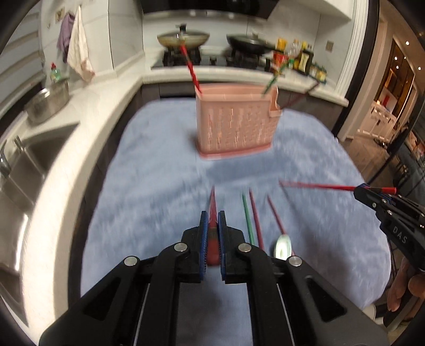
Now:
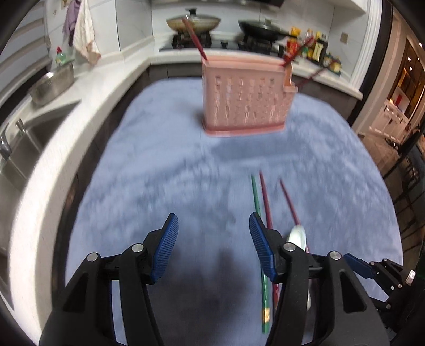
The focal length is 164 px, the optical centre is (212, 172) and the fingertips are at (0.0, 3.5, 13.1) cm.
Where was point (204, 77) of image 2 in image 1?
[198, 107]
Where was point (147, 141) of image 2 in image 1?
[147, 164]
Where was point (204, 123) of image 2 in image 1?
[198, 146]
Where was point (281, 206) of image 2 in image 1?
[269, 219]
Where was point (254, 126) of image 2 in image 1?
[243, 148]
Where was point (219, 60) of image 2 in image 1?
[211, 92]
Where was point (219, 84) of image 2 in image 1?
[212, 114]
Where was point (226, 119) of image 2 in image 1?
[218, 144]
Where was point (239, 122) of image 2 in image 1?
[230, 146]
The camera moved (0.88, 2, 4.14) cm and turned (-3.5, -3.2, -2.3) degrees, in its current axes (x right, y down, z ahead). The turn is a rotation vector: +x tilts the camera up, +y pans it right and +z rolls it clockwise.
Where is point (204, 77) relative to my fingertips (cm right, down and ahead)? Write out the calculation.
Match in image 1: (198, 107)
Lens distortion: too large to triangulate
Estimated depth ≈ 23.6 cm
Right of the camera ≈ -1.3 cm
Down from the camera ≈ -15.5 cm
From the fingertips = (right, down, depth) - fingertips = (-1.3, -15.5, 23.6) - (0.0, 3.5, 13.1) = (-1.3, -19.0, 10.5) cm
Between the fingers? no
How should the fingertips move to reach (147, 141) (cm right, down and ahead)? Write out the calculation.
Match in image 1: (147, 164)
Lens distortion: too large to triangulate
Estimated depth ≈ 30.3 cm
Right of the camera ≈ -13.1 cm
Down from the camera ≈ -6.2 cm
From the fingertips = (right, down, depth) - fingertips = (-13.1, -6.2, 30.3) - (0.0, 3.5, 13.1) = (-13.1, -9.7, 17.2) cm
Between the fingers? no
